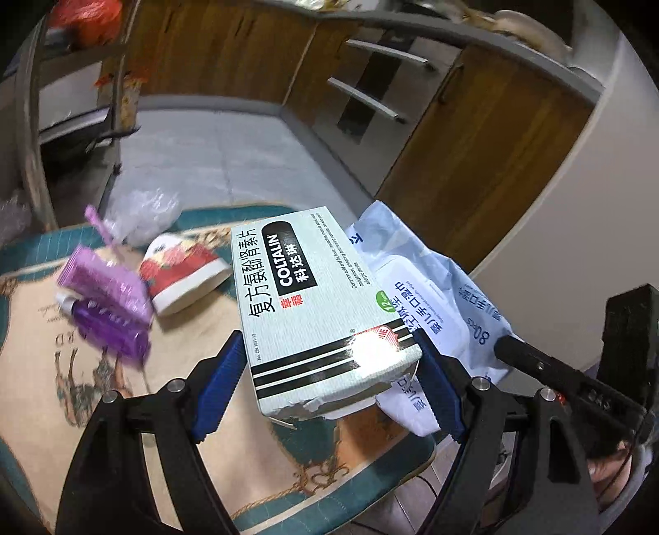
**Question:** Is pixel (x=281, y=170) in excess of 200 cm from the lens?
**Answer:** no

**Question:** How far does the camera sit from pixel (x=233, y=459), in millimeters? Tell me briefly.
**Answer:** Seen from the camera, pixel (x=233, y=459) lies at a depth of 158 mm.

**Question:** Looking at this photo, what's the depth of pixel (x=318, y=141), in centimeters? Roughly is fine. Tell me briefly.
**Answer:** Along the camera's viewing axis, pixel (x=318, y=141) is 109 cm out.

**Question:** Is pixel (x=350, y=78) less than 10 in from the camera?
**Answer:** no

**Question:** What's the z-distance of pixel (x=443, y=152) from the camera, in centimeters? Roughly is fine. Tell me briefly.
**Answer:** The range from the camera to pixel (x=443, y=152) is 58 cm.

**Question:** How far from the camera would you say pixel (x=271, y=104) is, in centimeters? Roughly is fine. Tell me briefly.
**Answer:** The range from the camera to pixel (x=271, y=104) is 135 cm.

